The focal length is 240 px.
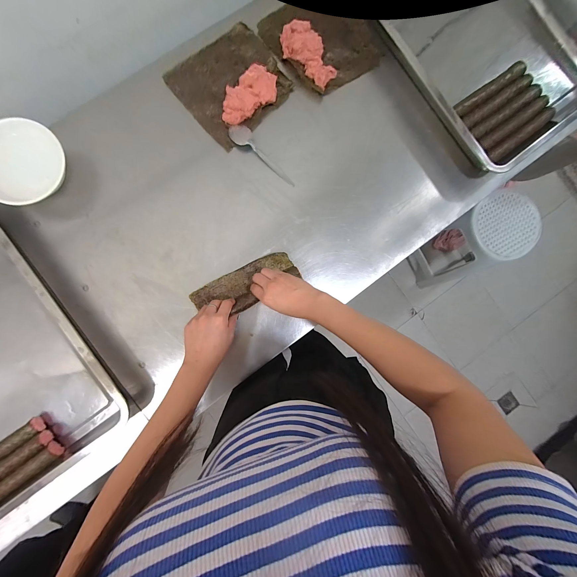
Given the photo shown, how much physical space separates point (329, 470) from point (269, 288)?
0.922ft

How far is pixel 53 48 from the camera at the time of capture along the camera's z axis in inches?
16.05

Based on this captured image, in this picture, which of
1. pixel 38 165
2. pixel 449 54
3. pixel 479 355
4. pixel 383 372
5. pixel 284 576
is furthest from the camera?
pixel 479 355

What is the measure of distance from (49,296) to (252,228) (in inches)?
14.38

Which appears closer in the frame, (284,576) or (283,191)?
(284,576)

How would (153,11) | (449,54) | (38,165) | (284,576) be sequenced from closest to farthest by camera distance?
1. (284,576)
2. (38,165)
3. (153,11)
4. (449,54)

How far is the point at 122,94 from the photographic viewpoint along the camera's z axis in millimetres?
458

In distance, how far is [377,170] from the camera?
0.51m

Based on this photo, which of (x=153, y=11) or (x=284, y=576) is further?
(x=153, y=11)

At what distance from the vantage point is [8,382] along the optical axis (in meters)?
0.44

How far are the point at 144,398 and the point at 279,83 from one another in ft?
2.22

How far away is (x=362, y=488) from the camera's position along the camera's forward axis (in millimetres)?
145

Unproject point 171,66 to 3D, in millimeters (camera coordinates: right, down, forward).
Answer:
(-227, -433, 476)

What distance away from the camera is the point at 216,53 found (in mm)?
481

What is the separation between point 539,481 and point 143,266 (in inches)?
22.42

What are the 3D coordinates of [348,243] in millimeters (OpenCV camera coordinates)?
(122, -92, 496)

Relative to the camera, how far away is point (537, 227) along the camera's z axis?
91.5 cm

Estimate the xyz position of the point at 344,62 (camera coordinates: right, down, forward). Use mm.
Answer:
(115, -462, 498)

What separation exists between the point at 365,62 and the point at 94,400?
33.43 inches

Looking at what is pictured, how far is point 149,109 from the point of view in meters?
0.46

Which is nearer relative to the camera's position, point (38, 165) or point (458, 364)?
point (38, 165)

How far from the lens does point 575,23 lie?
586 millimetres

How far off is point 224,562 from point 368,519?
0.08 m
